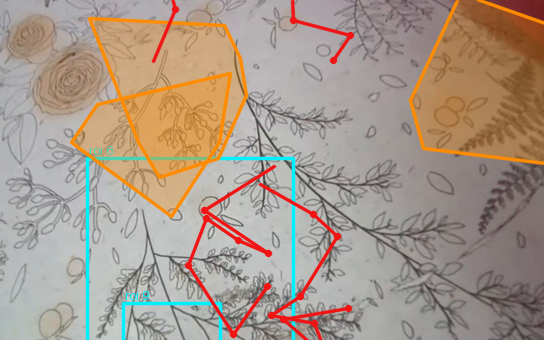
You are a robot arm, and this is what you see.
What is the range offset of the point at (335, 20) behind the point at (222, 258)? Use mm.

about 51 millimeters

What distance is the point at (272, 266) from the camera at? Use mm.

about 138 millimeters

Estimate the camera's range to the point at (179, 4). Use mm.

about 207 millimeters

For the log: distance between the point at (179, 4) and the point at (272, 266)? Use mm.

about 134 millimeters

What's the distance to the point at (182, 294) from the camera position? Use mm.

about 135 millimeters

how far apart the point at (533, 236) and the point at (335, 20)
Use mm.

about 113 millimeters

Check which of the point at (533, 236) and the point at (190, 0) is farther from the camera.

the point at (190, 0)

